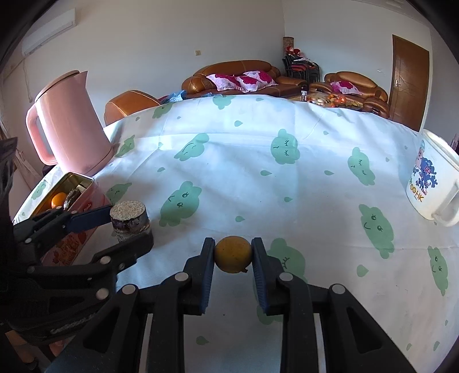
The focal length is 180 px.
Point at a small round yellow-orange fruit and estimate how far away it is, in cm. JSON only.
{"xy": [233, 254], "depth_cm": 10.2}
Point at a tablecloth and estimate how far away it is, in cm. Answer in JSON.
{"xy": [244, 160], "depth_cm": 23.6}
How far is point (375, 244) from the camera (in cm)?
12.3
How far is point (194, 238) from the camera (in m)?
0.158
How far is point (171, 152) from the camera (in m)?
0.283
